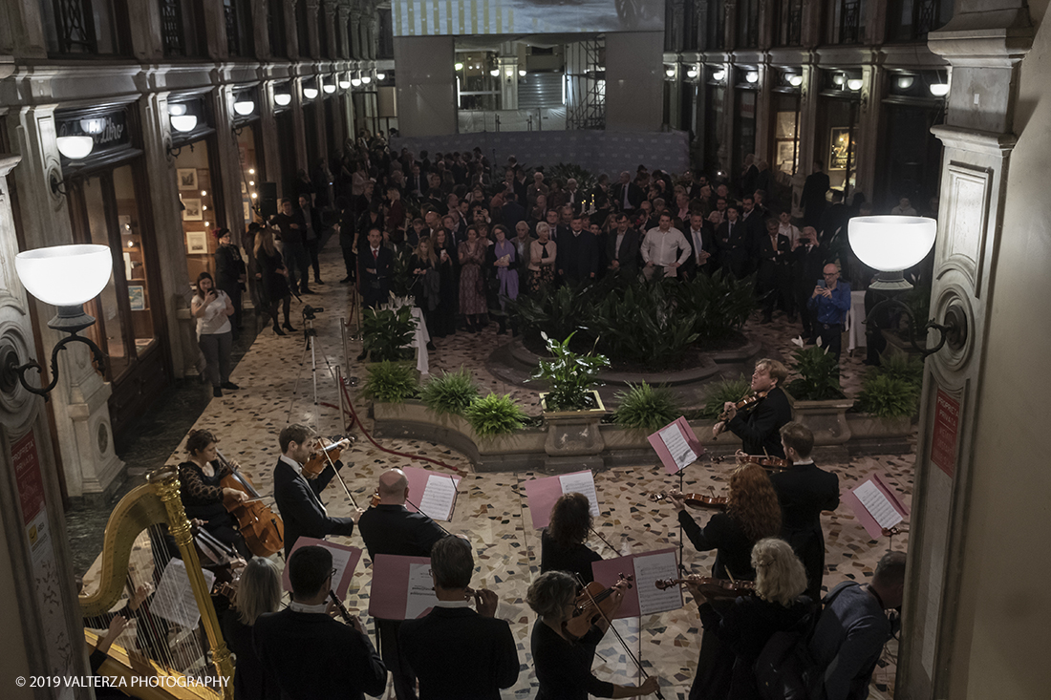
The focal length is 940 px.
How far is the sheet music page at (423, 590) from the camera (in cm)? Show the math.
Endpoints: (425, 563), (420, 616)
Actual span ≈ 28.8 cm
Span in the image = sqrt((425 - 420)^2 + (616 - 563)^2) = 53 px
Distance from the camera = focal length * actual span / span in the image = 940 * 28.8 / 53 = 510.8 cm
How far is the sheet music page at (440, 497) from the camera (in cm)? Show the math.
Endpoints: (444, 475), (434, 519)
Actual span ≈ 28.9 cm
Span in the image = sqrt((444 - 434)^2 + (519 - 475)^2) = 45 px
Distance from the camera = focal length * actual span / span in the image = 940 * 28.9 / 45 = 603.7 cm
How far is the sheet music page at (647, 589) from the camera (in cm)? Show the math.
Endpoints: (653, 551), (662, 611)
Actual span ≈ 32.7 cm
Span in the image = sqrt((662 - 653)^2 + (611 - 551)^2) = 61 px
Distance from the camera = focal length * actual span / span in the image = 940 * 32.7 / 61 = 503.9 cm
